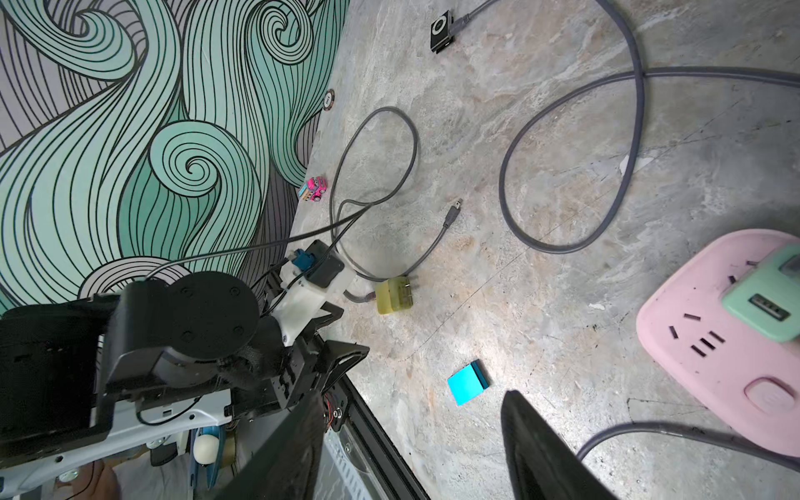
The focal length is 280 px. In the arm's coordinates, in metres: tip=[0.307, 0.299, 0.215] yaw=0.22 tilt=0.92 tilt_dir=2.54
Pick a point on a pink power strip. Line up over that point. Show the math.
Pink power strip: pixel (737, 370)
Going straight down, the gripper lands at: (568, 340)
Gap right in the picture ~ 0.094 m
Gap up in the picture ~ -0.005 m
Picture right, in the arm's axes = (cos(yaw), sin(yaw)) = (cos(0.22), sin(0.22)) = (0.976, 0.218)
Picture up, in the arm's axes = (-sin(yaw), cos(yaw)) = (-0.218, 0.976)
Move = gap right * picture right + gap up * picture up = 0.094 * (0.976, 0.218) + (-0.005) * (-0.218, 0.976) = (0.093, 0.016) m
Goal = tip + move = (0.307, 0.299) + (0.093, 0.016) = (0.400, 0.315) m
Distance to move = sqrt(0.093**2 + 0.016**2) = 0.094 m
Already lined up (within 0.02 m)? 0.094 >= 0.02, so no
